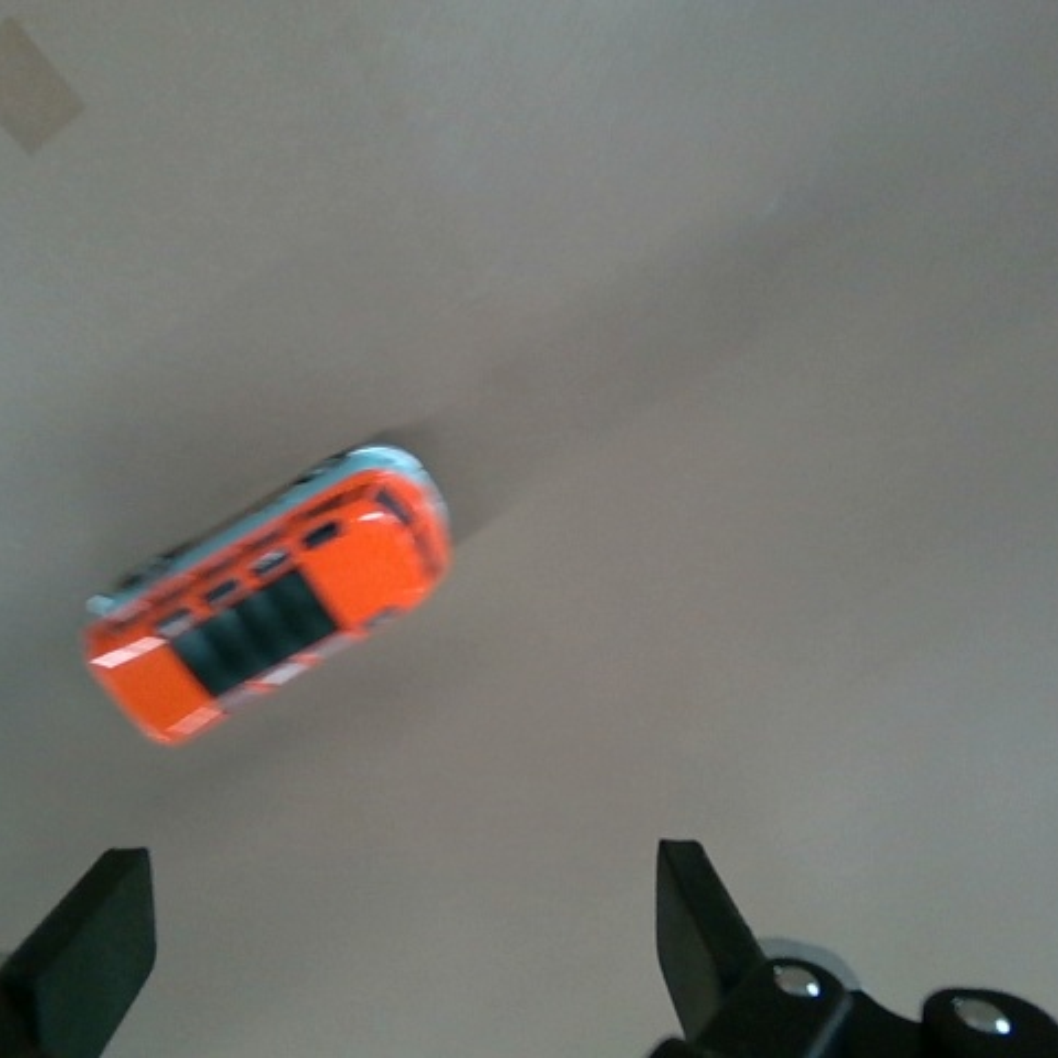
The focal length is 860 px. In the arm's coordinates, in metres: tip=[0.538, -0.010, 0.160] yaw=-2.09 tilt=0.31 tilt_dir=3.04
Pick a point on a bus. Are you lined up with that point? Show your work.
Bus: at (270, 598)
Going straight down, the gripper lands at: (382, 614)
Offset right in the image ~ -0.033 m
Offset up in the image ~ 0.009 m
Image right, in the arm's axes = (cos(yaw), sin(yaw)) = (cos(-2.09), sin(-2.09)) = (-0.496, -0.868)
Image up, in the arm's axes = (-sin(yaw), cos(yaw)) = (0.868, -0.496)
Move = offset right * image right + offset up * image up = -0.033 * (-0.496, -0.868) + 0.009 * (0.868, -0.496) = (0.024, 0.024) m
Goal = tip + move = (0.538, -0.010) + (0.024, 0.024) = (0.562, 0.014) m
Distance to move = sqrt(0.024**2 + 0.024**2) = 0.034 m
Lined up (within 0.02 m)? 0.034 >= 0.02, so no
